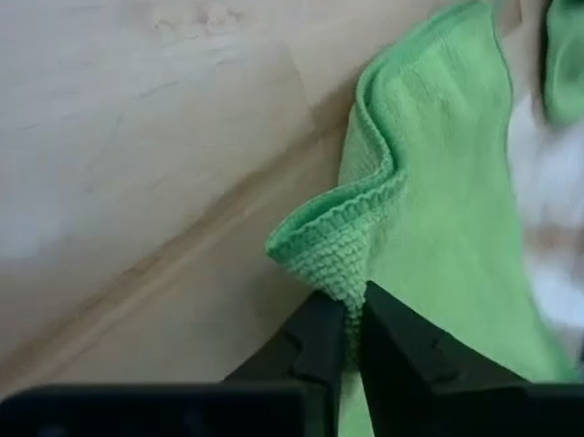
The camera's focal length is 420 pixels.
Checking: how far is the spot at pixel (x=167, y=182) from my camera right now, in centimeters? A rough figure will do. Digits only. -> 9
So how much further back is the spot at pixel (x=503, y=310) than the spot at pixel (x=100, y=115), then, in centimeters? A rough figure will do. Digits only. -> 13
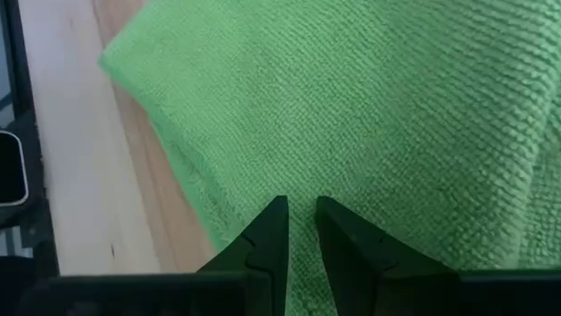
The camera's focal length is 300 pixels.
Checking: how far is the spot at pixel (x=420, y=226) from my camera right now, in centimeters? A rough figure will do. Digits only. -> 10
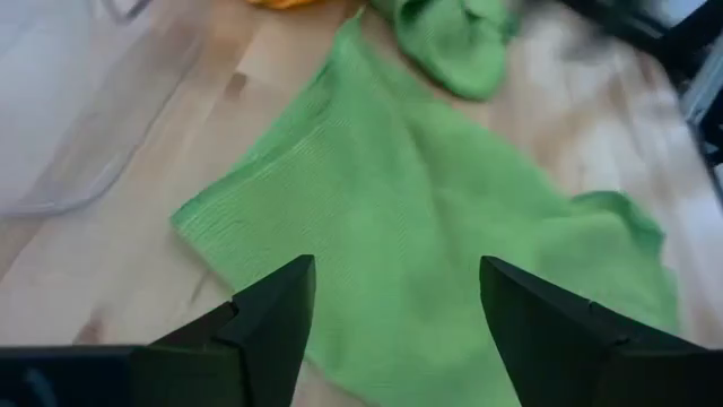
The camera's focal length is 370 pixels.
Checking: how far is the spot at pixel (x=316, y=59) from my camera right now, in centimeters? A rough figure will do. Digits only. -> 24
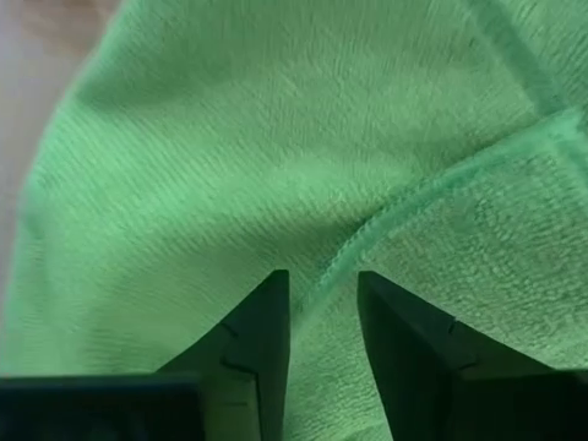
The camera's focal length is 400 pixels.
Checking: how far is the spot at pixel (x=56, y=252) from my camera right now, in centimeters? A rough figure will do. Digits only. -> 14
